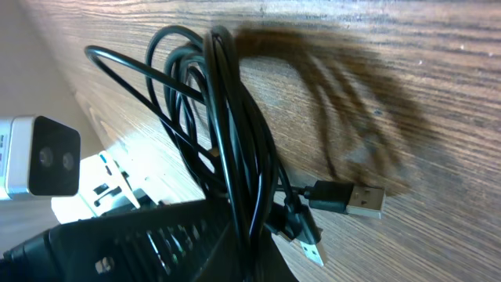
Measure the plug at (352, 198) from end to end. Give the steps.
Real size ≈ 3.3 cm
Opposite edges: (305, 192), (384, 203)
Size in pixels = √((384 - 305)² + (203 - 192)²) = 80 px
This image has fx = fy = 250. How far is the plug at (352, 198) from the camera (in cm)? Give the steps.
Distance from the camera = focal length × real size / size in pixels = 250 × 3.3 / 80 = 10.3 cm
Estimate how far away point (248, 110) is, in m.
0.090
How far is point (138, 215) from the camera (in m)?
0.124
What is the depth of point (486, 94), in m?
0.064
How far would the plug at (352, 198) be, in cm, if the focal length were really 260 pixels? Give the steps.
Distance from the camera = focal length × real size / size in pixels = 260 × 3.3 / 80 = 10.7 cm
